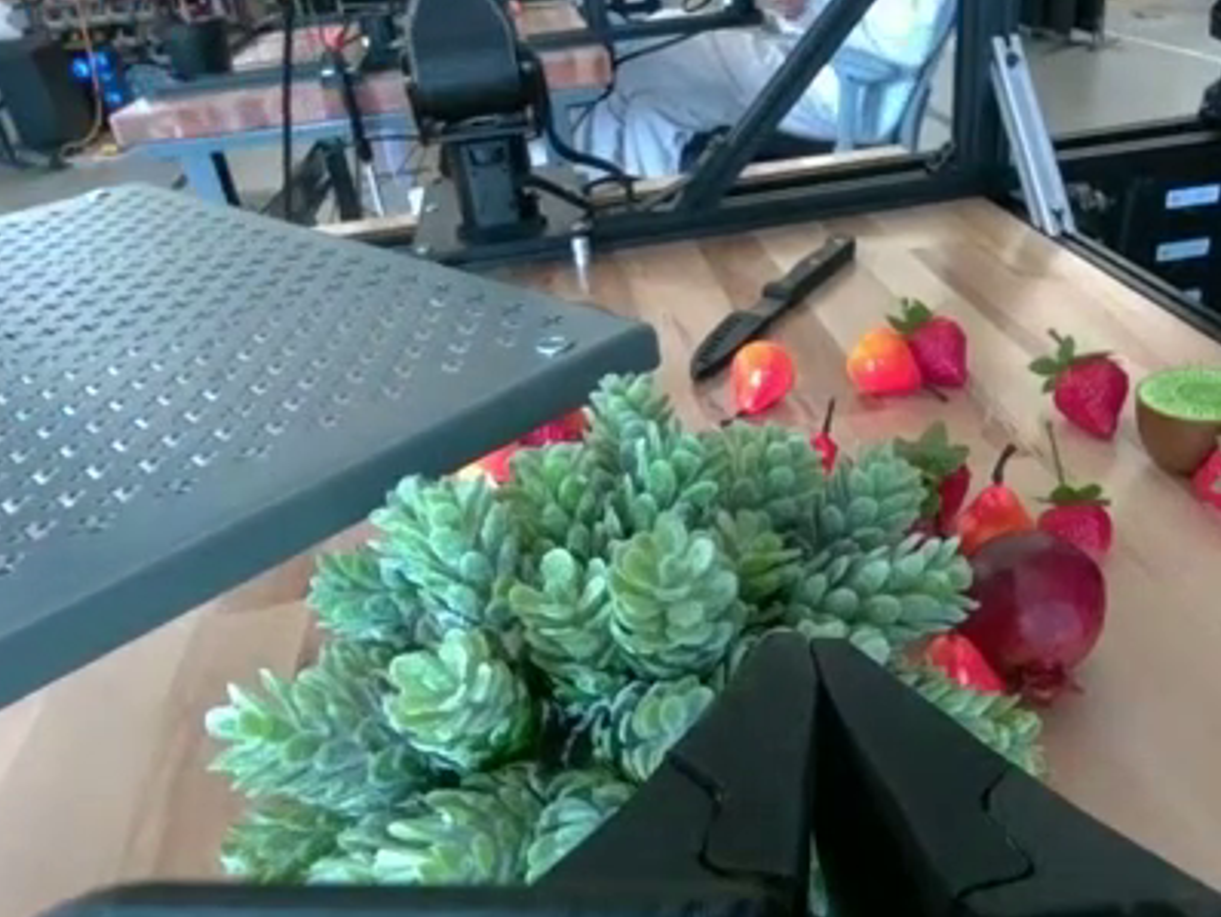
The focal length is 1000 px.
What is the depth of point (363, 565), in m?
0.205
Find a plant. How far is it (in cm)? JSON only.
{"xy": [621, 593], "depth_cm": 15.1}
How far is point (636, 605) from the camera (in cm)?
15.0
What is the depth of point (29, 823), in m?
0.328
